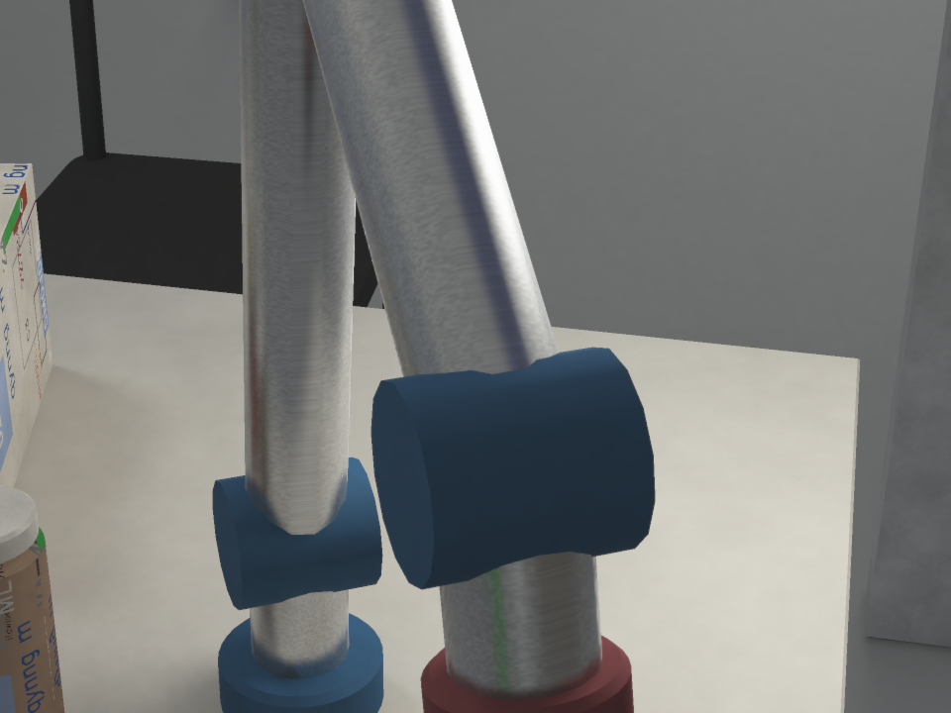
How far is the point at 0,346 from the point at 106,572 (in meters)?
0.157

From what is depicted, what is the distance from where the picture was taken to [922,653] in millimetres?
2317

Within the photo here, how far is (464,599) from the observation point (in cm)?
61.4

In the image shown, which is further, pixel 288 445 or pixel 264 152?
pixel 288 445

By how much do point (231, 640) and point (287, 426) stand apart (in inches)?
6.74

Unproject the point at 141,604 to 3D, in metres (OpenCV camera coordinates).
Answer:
(-0.193, 0.143, 1.121)

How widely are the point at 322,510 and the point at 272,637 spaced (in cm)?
8.5

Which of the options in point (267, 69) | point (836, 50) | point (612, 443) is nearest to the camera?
point (612, 443)

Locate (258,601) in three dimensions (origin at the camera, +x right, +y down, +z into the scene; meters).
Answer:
(-0.109, 0.123, 0.973)

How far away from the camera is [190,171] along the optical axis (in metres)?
2.391

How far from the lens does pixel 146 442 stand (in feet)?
4.189

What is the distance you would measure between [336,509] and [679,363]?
0.471 metres

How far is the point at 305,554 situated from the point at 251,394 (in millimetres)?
93

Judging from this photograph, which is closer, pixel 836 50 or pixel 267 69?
pixel 267 69

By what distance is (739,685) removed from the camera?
1064 millimetres

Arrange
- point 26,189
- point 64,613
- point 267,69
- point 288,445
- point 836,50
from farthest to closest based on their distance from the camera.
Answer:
point 836,50 > point 26,189 > point 64,613 > point 288,445 > point 267,69

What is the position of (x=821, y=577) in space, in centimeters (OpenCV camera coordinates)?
(20.6, 13.2, 115.4)

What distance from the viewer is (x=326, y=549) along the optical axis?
0.967m

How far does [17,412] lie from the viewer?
1.238m

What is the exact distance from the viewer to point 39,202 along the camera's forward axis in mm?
2306

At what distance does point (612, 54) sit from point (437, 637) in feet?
10.195

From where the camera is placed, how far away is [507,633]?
0.610 metres

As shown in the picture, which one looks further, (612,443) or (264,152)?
(264,152)
